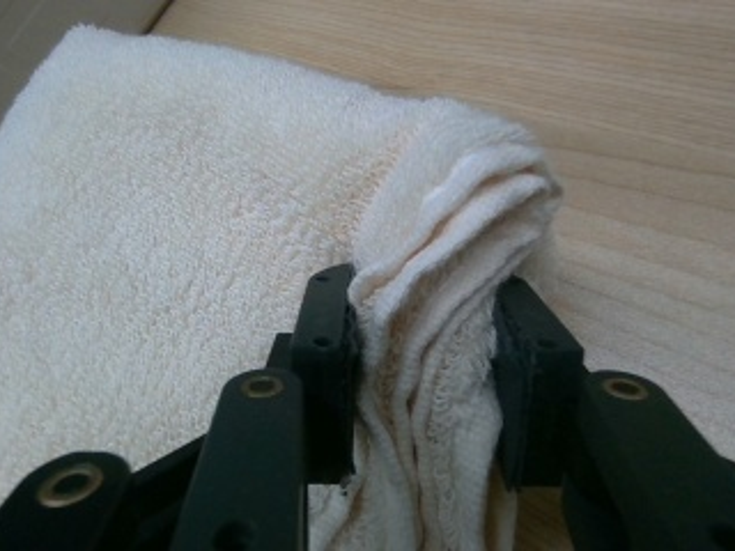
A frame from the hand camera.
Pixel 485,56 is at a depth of 15.0 cm.
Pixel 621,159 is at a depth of 12.2 cm.
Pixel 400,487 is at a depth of 8.6 cm.
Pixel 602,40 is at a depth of 13.7 cm.
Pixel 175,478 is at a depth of 6.6 cm.
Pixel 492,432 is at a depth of 8.5 cm.
